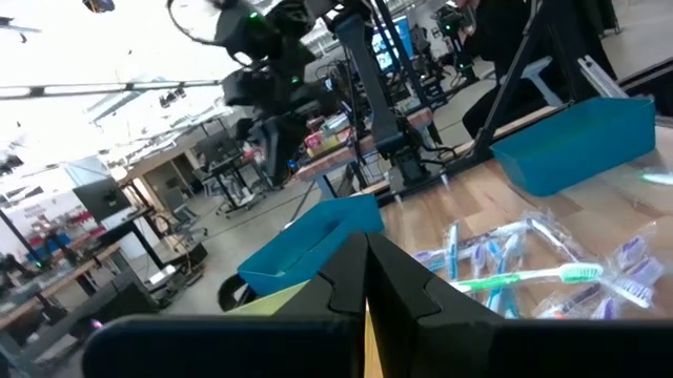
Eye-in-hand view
### Depth reading at the spot at pixel 75,335?
Estimated at 314.9 cm.

### How do the spot at pixel 171,197 and the spot at pixel 365,260 compare, which is closer to the camera?
Going with the spot at pixel 365,260.

### Which one is deeper in the image, the spot at pixel 87,276 or the spot at pixel 443,152?
The spot at pixel 87,276, it's more distant.

### Answer this for the image: the spot at pixel 565,70 closer to the camera than the spot at pixel 508,188?
no

### Checking: how far is the spot at pixel 365,260 from the spot at pixel 171,197?
Straight line: 575.1 cm.

### What's the straight distance from the spot at pixel 443,152 over to the spot at pixel 565,70?
About 31.3 cm, straight-line.

### What's the as-the-crow-flies distance from the spot at pixel 87,276 to the spot at pixel 75,335?
Around 54.8 cm.

